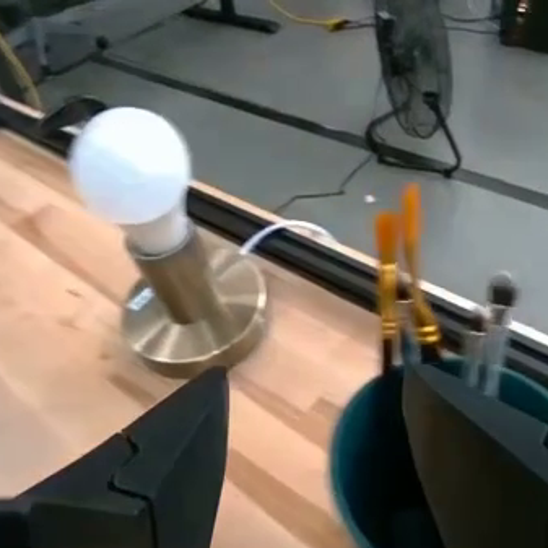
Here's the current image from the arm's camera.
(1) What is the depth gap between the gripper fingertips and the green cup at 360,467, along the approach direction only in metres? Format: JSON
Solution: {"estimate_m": 0.056}
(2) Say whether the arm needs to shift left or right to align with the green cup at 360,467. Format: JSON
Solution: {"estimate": "right"}
